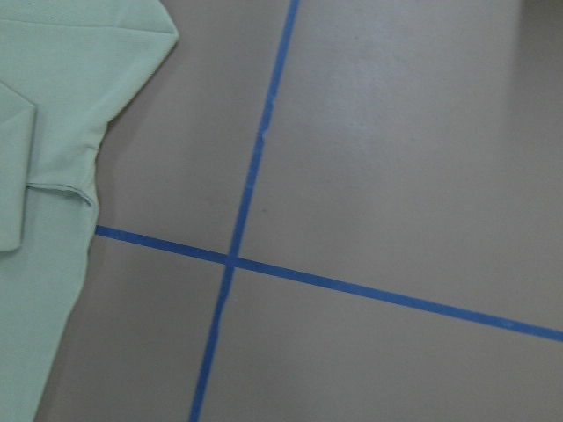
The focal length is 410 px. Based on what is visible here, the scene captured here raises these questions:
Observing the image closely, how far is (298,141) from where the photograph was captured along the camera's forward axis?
1.407 ft

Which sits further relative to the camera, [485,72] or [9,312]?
[485,72]

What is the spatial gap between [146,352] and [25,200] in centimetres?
20.0

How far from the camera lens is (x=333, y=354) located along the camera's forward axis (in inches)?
15.72

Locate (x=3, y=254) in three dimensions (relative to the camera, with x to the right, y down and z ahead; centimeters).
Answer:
(-28.1, 4.5, 40.9)

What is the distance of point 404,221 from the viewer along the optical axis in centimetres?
41.8

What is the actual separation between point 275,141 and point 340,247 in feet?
0.427

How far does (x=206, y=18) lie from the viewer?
1.468ft

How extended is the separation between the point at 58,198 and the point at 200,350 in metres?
0.213

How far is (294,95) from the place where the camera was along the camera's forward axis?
1.431ft

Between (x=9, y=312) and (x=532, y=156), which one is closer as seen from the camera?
(x=9, y=312)

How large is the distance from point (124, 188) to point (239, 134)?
0.132 m

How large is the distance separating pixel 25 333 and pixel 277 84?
35.8 centimetres

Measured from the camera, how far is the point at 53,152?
0.423 metres

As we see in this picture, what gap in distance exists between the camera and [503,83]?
439 millimetres

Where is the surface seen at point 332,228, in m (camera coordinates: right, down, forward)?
(0.052, 0.019, 0.417)

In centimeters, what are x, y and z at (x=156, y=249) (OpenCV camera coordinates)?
(-12.8, 4.0, 41.2)

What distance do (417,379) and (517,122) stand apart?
287mm

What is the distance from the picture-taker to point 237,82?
0.438 meters

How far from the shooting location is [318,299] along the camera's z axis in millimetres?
407
